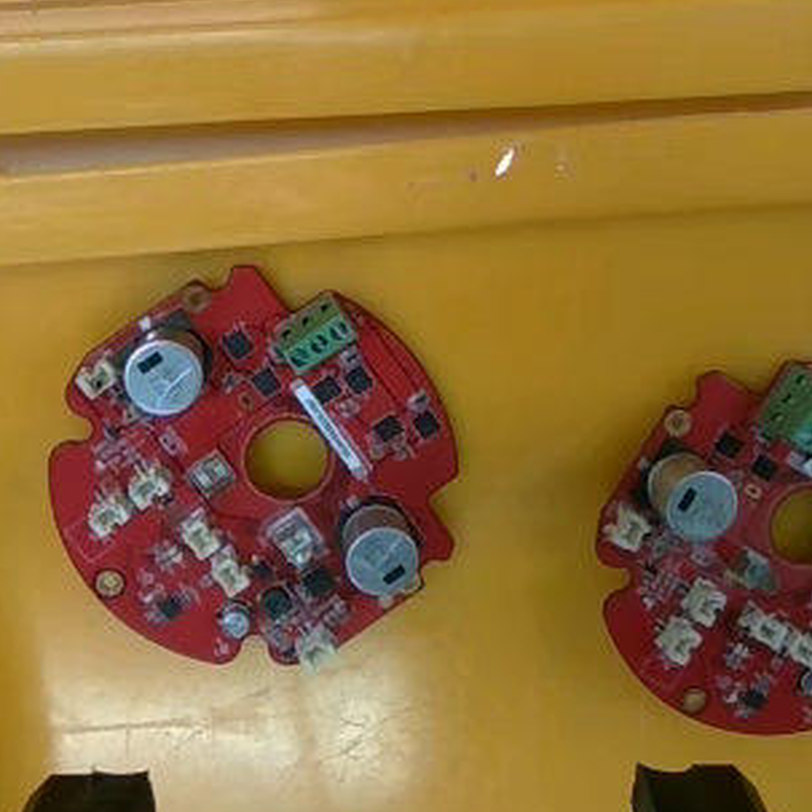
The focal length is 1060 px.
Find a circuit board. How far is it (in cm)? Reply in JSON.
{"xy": [164, 507], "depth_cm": 23.9}
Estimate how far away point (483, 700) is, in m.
0.27
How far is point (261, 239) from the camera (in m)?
0.17
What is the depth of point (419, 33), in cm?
16.1
